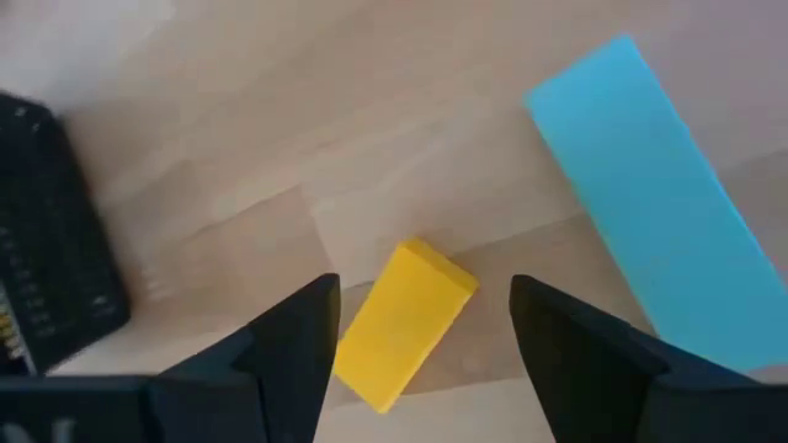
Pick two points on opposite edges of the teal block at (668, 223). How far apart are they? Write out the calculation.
True size ≈ 9.0 cm
Opposite edges: (571, 66), (759, 369)
Size in the image = sqrt((759 - 571)^2 + (369 - 66)^2) = 357 px
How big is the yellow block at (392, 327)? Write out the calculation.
True size ≈ 5.8 cm
Opposite edges: (349, 387), (445, 256)
Size in the image = sqrt((445 - 349)^2 + (387 - 256)^2) = 162 px
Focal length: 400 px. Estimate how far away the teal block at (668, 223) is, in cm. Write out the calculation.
Distance from the camera = focal length * true size / size in the image = 400 * 9.0 / 357 = 10.1 cm
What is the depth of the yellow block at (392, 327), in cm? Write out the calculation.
Distance from the camera = focal length * true size / size in the image = 400 * 5.8 / 162 = 14.3 cm
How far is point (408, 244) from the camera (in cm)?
13.9
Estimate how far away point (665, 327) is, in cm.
10.7
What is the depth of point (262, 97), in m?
0.173
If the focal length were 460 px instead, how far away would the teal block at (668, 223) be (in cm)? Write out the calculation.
Distance from the camera = focal length * true size / size in the image = 460 * 9.0 / 357 = 11.6 cm
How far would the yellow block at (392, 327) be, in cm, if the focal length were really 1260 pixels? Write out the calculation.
Distance from the camera = focal length * true size / size in the image = 1260 * 5.8 / 162 = 45.1 cm
